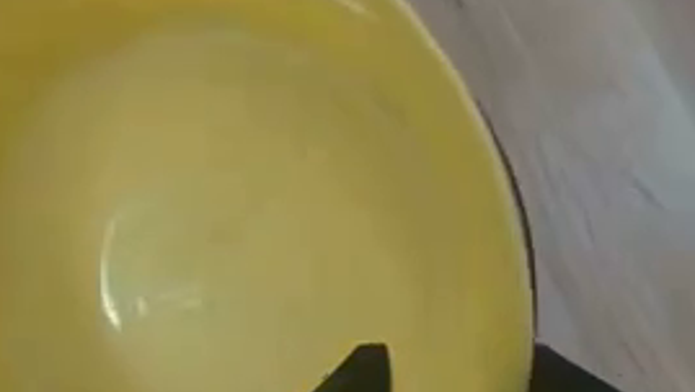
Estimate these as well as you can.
How far away from the viewer does the point at (660,76) sit, in centimeters? No need to be exact. Spell it out. Eighteen centimetres.
How far away from the viewer does the point at (99,274) sit, in centimeters? No need to be exact. Spell it out. Sixteen centimetres.
How far away from the viewer does the point at (280,254) sit, in centimeters? No need to be exact. Spell it out. Fifteen centimetres.
How far away from the viewer does the point at (313,184) sit, in centimeters? No need to be exact. Spell it out. Fifteen centimetres.
How far away from the viewer does the point at (249,112) sit, in centimeters? No need to be exact. Spell it out. Fifteen centimetres.
How far away from the viewer does the point at (215,375) sit, in centimeters? No need to be exact. Spell it out. Fifteen centimetres.
